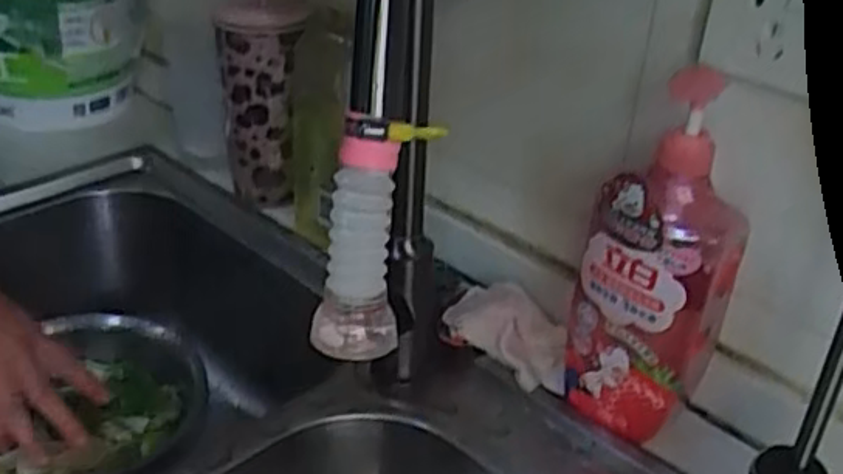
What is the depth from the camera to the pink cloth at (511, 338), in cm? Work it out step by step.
Edge pixels: (443, 312), (565, 389)
Actual span parallel to the image plane ≈ 11.7 cm
Apparent span = √((565 - 443)² + (389 - 312)²) = 144 px
Focal length ≈ 890 px
Depth = focal length · actual span / apparent span = 890 · 11.7 / 144 = 72.3 cm
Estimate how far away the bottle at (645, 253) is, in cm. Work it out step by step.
Edge pixels: (717, 73), (607, 429)
Actual span parallel to the image plane ≈ 25.6 cm
Apparent span = √((717 - 607)² + (429 - 73)²) = 373 px
Depth = focal length · actual span / apparent span = 890 · 25.6 / 373 = 61.1 cm
